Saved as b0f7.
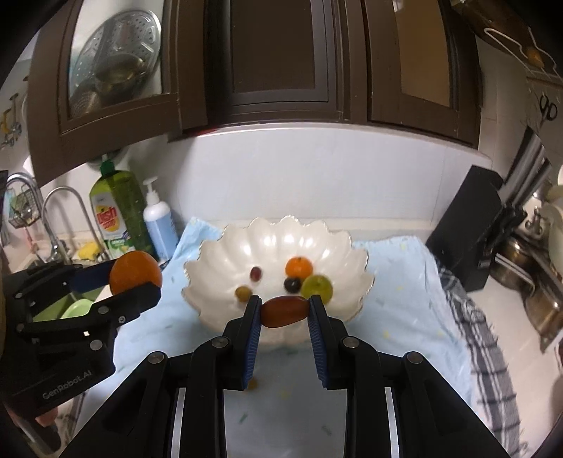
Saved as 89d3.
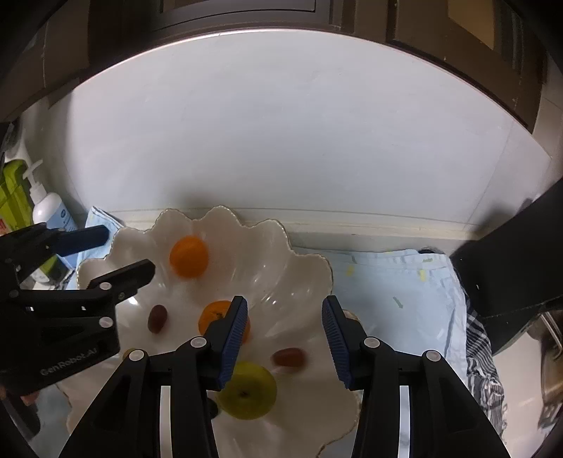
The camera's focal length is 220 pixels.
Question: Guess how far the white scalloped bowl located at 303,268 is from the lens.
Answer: 18.9 centimeters.

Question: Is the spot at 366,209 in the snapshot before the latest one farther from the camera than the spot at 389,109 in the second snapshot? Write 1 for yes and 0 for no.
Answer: 1

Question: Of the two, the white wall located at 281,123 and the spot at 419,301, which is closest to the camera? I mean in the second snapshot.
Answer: The white wall located at 281,123.

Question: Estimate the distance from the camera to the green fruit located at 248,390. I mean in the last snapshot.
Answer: 12.3 centimeters.

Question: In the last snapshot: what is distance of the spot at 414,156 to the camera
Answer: 18.5 centimeters.

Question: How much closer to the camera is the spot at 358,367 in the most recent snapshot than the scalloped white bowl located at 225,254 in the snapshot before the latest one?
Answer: 32.3 centimeters.

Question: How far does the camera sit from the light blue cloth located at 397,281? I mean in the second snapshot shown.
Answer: 23.1 centimeters.

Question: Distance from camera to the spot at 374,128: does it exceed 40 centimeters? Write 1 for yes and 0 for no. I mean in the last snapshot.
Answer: 0

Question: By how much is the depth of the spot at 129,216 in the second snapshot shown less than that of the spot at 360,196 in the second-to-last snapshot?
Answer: 18.0 centimeters.

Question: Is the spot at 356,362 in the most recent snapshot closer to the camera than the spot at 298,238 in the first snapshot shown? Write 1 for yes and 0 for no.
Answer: 1

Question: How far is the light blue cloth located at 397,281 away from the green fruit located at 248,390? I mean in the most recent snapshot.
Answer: 20.1 centimeters.

